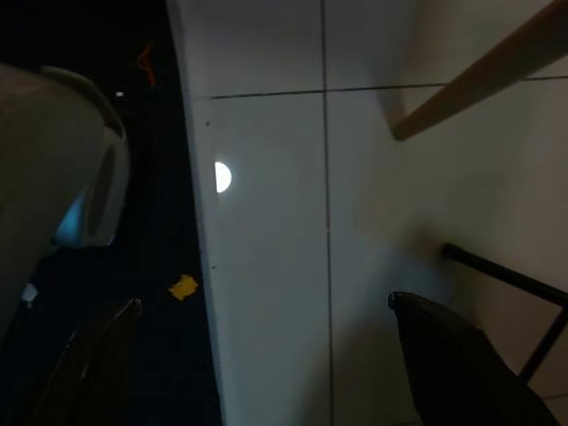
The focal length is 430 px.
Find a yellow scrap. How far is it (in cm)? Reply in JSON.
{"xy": [182, 286], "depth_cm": 63.0}
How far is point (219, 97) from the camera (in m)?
0.593
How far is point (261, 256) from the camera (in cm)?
65.9
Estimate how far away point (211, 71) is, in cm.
58.7
